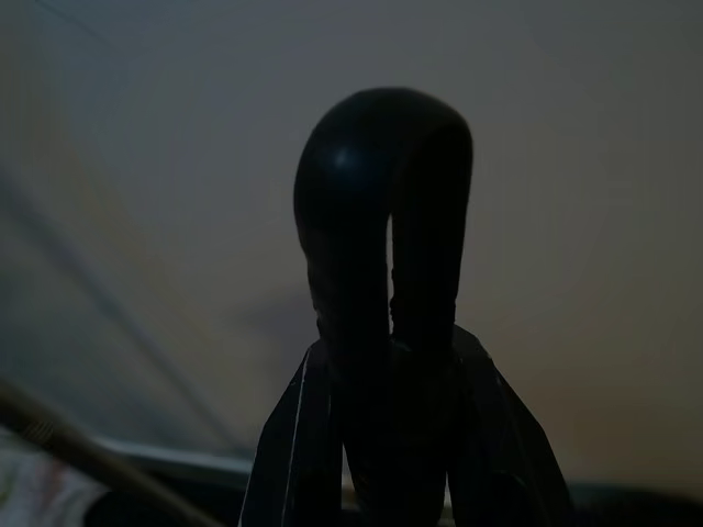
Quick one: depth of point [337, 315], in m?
Close to 0.059 m.

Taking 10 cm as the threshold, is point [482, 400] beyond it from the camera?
No.

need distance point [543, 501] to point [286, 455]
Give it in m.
approx 0.036 m

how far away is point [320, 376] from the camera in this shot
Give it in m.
The camera is 0.076 m from point [320, 376].

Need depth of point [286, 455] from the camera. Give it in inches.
The camera is 2.6 in from point [286, 455].

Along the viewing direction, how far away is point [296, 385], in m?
Roughly 0.075 m from the viewpoint.

